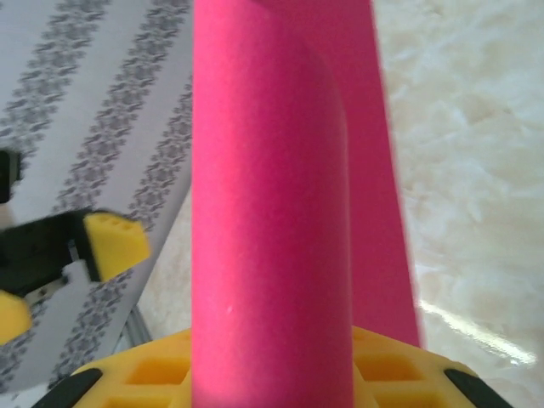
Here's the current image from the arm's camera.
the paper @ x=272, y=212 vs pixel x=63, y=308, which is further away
pixel x=63, y=308
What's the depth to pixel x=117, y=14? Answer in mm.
roughly 676 mm
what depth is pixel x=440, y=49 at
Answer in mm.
roughly 359 mm
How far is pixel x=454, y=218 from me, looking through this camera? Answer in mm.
roughly 275 mm
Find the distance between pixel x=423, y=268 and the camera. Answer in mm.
roughly 279 mm
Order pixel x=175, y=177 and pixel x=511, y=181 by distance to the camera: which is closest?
pixel x=511, y=181
